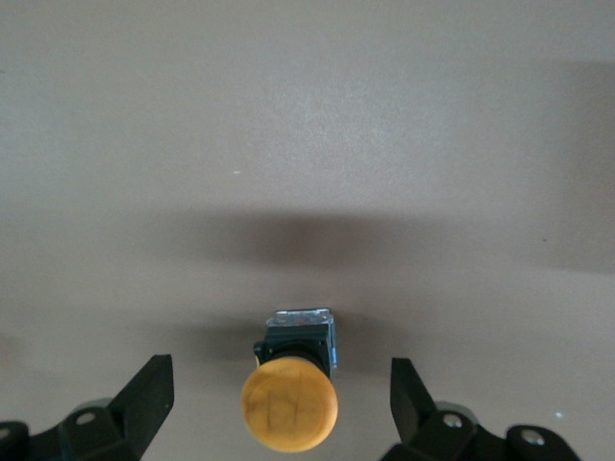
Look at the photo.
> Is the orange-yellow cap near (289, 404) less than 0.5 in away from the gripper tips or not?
no
